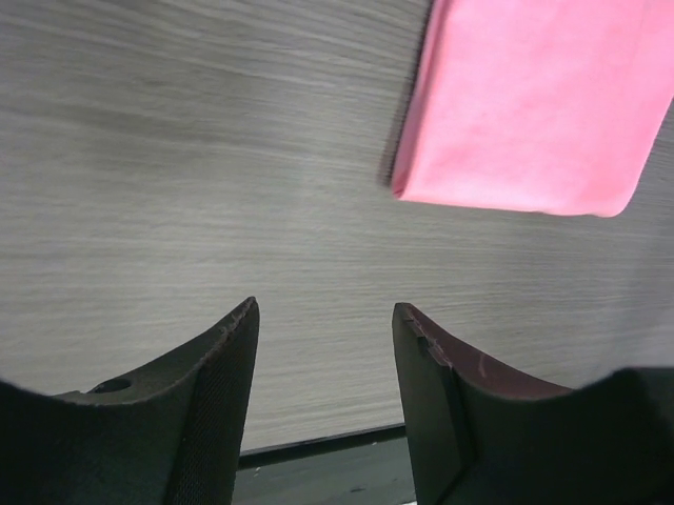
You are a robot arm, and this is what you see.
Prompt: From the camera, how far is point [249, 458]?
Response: 31.4 cm

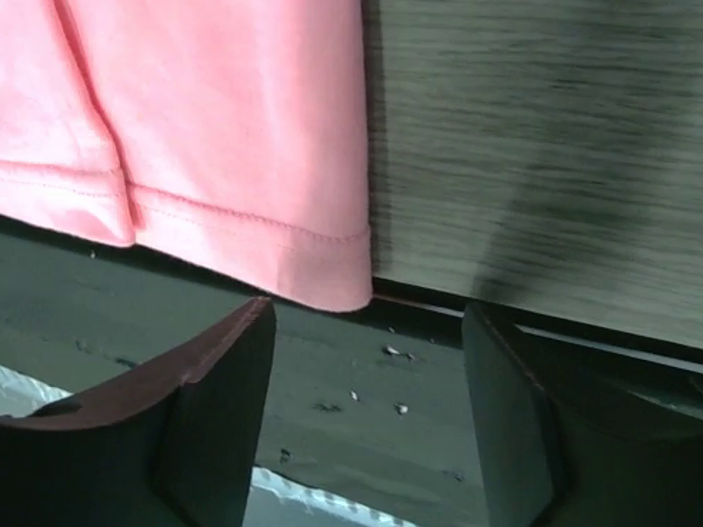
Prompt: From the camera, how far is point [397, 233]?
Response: 14.7 cm

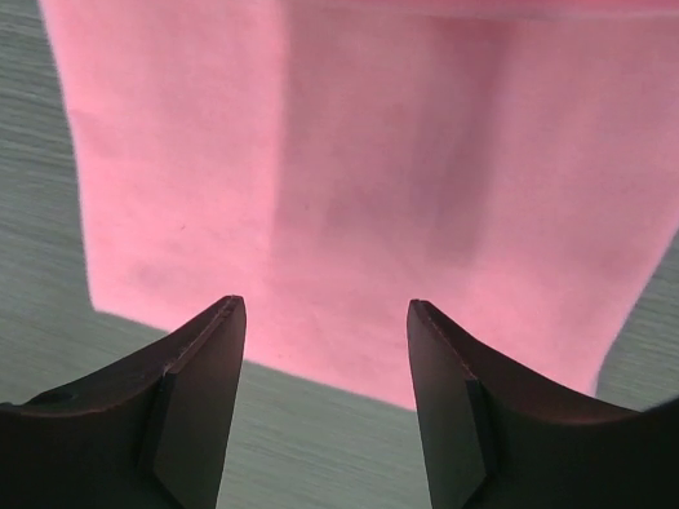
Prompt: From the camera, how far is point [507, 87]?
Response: 14.5 cm

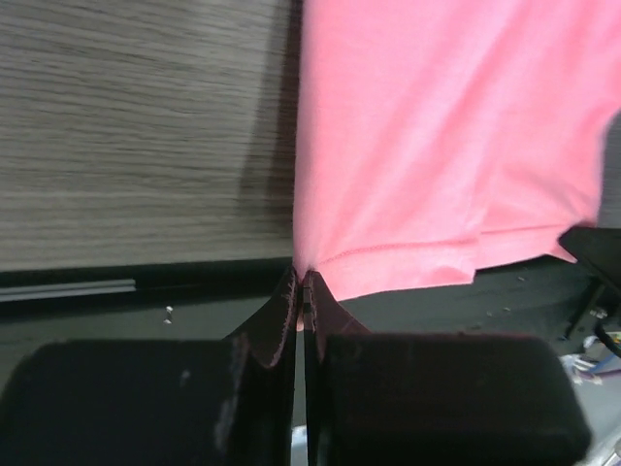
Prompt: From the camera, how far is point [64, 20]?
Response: 10.3 cm

